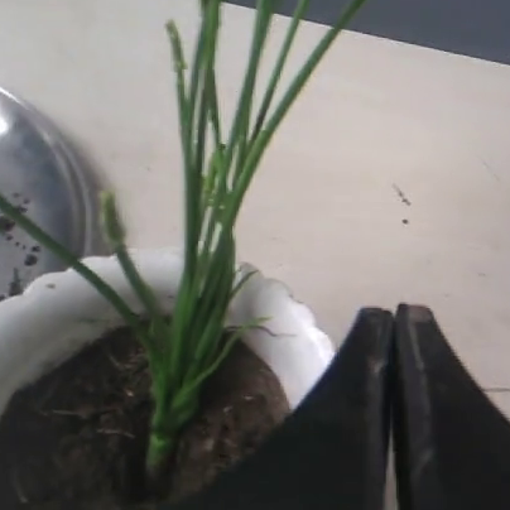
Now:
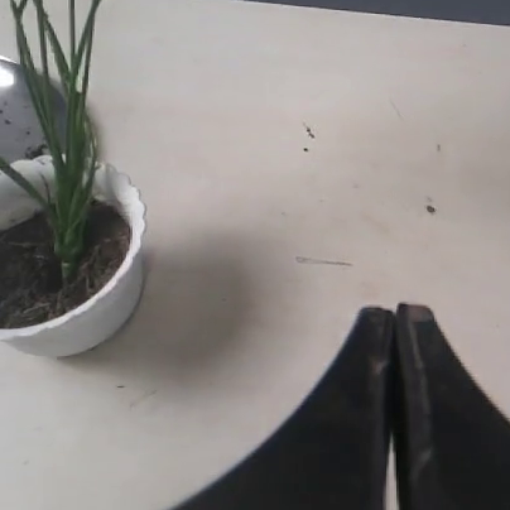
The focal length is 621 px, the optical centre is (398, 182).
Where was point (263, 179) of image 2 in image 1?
[361, 263]
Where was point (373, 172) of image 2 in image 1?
[493, 255]
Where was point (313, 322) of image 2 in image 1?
hidden
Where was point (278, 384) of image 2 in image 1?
out of view
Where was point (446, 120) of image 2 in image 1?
out of view
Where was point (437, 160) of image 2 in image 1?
out of view
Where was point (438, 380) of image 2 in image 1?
on the gripper
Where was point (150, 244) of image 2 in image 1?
hidden
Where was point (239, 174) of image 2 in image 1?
[326, 255]
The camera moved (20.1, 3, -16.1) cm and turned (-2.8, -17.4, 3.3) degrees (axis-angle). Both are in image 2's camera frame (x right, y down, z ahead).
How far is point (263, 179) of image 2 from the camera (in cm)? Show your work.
In image 1: (361, 263)
Lens distortion: small
With the camera's turn undone = (361, 263) rotated by (2.8, 17.4, -3.3) degrees = (556, 231)
Disparity in x = 556 − 263 = 293 px
Pixels from centre = 556 − 398 = 158 px
Depth = (focal length × move right − pixels from centre × move ahead) ÷ disparity = (621 × 20.1 − 158 × (-16.1)) ÷ 293 = (12482.1 − (-2543.8)) ÷ 293 = 15025.9 ÷ 293 = 51.3 cm
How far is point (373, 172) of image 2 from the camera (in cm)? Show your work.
In image 1: (493, 255)
Lens distortion: small
With the camera's turn undone = (493, 255) rotated by (2.8, 17.4, -3.3) degrees = (705, 218)
Disparity in x = 705 − 373 = 332 px
Pixels from centre = 705 − 398 = 307 px
Depth = (focal length × move right − pixels from centre × move ahead) ÷ disparity = (621 × 20.1 − 307 × (-16.1)) ÷ 332 = (12482.1 − (-4942.7)) ÷ 332 = 17424.8 ÷ 332 = 52.5 cm
